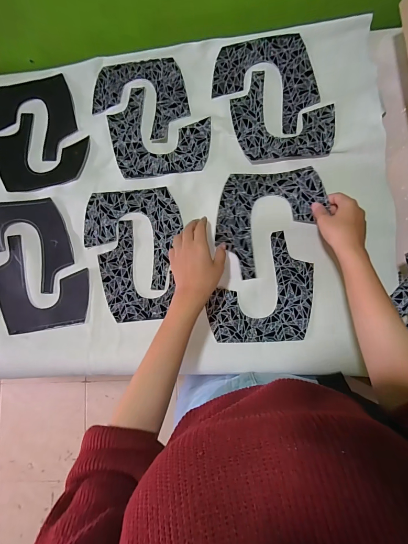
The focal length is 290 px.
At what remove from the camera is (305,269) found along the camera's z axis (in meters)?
0.502

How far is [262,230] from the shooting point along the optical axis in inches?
20.09

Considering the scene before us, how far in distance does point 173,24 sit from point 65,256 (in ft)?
1.567

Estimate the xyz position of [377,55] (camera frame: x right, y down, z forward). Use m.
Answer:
(0.307, -0.382, 0.523)

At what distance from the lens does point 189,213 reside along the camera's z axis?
0.532 meters

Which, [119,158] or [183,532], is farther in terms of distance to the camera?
[119,158]

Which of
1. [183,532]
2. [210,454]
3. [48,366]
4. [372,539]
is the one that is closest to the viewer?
[372,539]

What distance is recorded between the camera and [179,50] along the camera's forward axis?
1.897ft

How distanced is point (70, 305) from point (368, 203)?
56.2 cm

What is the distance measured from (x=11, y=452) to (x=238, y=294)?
4.536ft

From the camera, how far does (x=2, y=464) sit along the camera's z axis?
125.8 cm

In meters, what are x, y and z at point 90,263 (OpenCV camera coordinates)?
(-0.211, -0.015, 0.558)

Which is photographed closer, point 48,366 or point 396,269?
point 396,269

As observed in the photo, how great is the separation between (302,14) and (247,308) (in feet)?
1.738

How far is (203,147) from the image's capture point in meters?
0.541

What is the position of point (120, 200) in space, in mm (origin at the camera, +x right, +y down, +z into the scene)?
(-152, -130, 547)

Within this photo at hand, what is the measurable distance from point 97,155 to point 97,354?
0.368 metres

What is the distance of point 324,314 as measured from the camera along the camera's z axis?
0.482 m

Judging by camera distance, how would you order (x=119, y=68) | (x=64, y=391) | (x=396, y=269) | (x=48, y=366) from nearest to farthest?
(x=396, y=269) < (x=48, y=366) < (x=119, y=68) < (x=64, y=391)

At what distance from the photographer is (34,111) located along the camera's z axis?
2.003 ft

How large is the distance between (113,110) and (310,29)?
1.278 ft

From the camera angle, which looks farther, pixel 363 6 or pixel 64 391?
pixel 64 391

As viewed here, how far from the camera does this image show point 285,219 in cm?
50.4
